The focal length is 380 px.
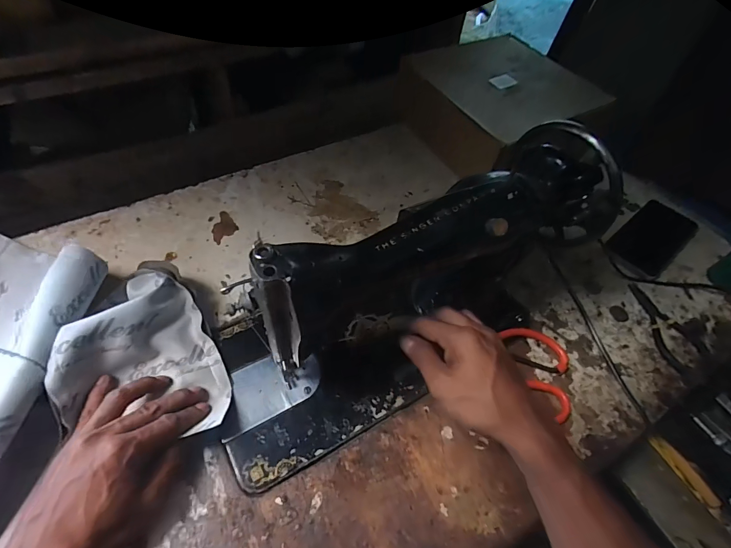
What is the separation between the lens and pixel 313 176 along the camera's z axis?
597mm

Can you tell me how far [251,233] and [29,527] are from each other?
1.166 ft

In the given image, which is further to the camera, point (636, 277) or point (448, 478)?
point (636, 277)

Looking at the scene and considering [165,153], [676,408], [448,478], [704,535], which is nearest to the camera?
[448,478]

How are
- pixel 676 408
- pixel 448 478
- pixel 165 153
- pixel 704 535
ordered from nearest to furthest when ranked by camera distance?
pixel 448 478, pixel 704 535, pixel 676 408, pixel 165 153

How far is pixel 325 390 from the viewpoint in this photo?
1.335 feet

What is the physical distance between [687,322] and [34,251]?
32.67 inches

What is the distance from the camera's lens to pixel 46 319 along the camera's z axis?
0.358 meters

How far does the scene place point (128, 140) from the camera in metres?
0.630

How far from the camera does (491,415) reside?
0.992 feet

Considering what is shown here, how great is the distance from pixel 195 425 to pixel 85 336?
0.133 m

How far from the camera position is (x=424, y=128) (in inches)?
25.12

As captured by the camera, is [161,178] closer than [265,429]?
No

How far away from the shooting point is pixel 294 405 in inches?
15.49

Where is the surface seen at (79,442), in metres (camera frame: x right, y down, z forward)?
(-0.221, 0.130, 0.294)

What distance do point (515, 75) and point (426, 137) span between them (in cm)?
17.4

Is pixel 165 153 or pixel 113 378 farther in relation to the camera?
pixel 165 153

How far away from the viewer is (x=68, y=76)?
0.474 metres

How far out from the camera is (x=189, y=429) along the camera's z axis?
0.341m

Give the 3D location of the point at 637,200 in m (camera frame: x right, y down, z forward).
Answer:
(0.439, -0.119, 0.614)

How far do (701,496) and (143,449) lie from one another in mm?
634

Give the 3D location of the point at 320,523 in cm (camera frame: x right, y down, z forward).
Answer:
(-4.0, 22.1, 33.7)

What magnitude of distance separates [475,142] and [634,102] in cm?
35.6
